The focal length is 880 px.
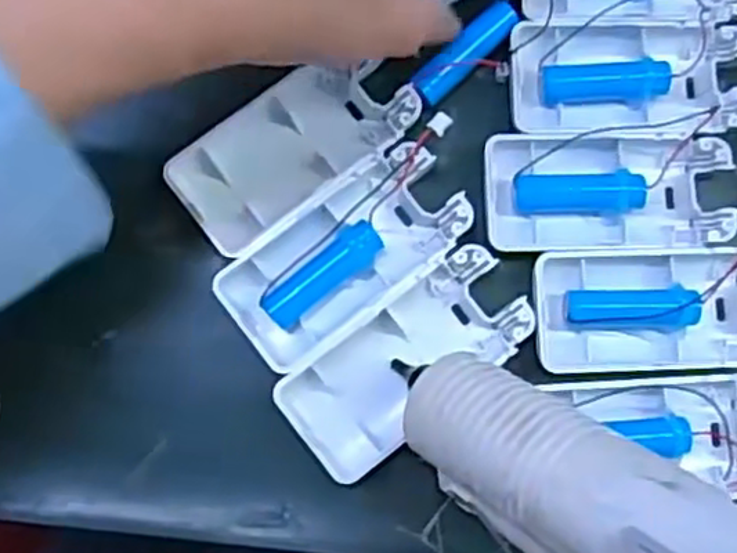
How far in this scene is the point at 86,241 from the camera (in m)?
0.272

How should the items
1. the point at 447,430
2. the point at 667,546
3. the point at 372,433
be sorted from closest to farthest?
1. the point at 667,546
2. the point at 447,430
3. the point at 372,433

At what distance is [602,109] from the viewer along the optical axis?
1.086 ft

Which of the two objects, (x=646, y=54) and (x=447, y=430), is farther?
(x=646, y=54)

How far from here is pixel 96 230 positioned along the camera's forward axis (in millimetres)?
273

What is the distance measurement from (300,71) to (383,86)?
32 millimetres

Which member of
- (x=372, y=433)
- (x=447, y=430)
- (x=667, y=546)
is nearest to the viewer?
(x=667, y=546)

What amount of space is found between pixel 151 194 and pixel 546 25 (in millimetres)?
164

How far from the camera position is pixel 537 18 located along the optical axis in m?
0.332

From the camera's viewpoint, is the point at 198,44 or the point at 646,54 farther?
the point at 646,54

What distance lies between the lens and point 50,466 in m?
0.324

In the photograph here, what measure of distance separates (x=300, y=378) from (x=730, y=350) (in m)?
0.161

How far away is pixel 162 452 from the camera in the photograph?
324mm

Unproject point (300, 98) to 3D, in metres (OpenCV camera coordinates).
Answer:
(-0.026, -0.067, 0.333)

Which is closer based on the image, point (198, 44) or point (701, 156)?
point (198, 44)

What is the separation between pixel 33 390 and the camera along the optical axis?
1.074ft

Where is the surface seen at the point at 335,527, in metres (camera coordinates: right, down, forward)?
(-0.012, 0.091, 0.319)

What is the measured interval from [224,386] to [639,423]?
153mm

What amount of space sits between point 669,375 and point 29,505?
0.237m

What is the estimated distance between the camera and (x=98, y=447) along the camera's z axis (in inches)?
12.79

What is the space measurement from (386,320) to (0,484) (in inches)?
5.95

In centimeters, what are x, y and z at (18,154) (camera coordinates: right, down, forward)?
(-8.8, -3.1, 22.5)

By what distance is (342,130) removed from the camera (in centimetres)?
33.6
